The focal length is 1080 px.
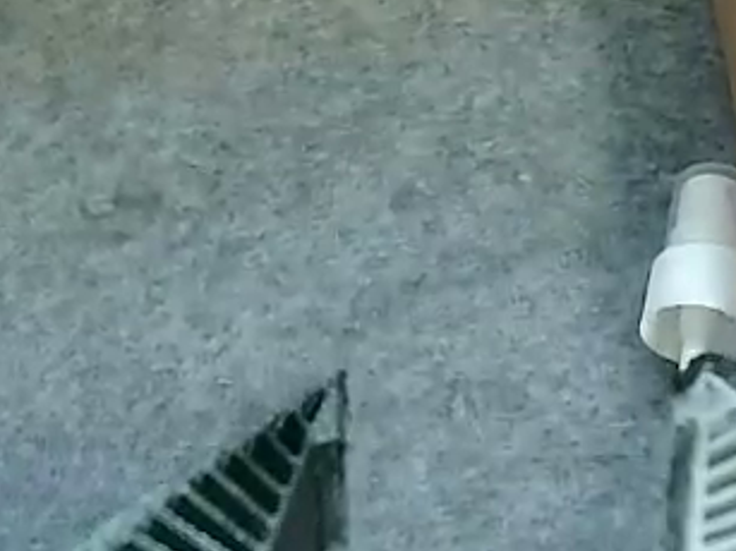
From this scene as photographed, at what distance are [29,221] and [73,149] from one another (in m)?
0.024

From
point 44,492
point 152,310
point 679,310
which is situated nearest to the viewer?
point 679,310

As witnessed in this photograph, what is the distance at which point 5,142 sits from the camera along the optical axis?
298mm

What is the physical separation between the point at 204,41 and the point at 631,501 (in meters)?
0.174

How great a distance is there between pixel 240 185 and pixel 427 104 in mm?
53

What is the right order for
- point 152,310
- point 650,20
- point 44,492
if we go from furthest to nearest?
point 650,20
point 152,310
point 44,492

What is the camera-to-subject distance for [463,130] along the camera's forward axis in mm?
275

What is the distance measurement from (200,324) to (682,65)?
13.7 centimetres

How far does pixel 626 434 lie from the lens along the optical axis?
0.224 meters

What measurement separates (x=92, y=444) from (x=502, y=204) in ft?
0.361

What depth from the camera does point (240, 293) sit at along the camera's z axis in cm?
25.8

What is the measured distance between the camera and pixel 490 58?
286mm

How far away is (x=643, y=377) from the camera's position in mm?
231

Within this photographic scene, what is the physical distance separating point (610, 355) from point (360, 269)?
6.2cm

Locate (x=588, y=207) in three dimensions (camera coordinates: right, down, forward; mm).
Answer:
(52, -16, 256)

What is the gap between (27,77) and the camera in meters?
0.311

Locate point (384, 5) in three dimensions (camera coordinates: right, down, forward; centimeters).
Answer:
(0.5, -7.6, 30.4)

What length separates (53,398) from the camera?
0.251m

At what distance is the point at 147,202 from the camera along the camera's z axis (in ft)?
0.915

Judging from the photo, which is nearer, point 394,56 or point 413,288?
point 413,288

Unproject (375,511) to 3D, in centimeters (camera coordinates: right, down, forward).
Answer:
(0.1, 4.9, 22.4)

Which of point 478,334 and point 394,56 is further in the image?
point 394,56

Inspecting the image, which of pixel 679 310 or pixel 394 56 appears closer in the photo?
pixel 679 310
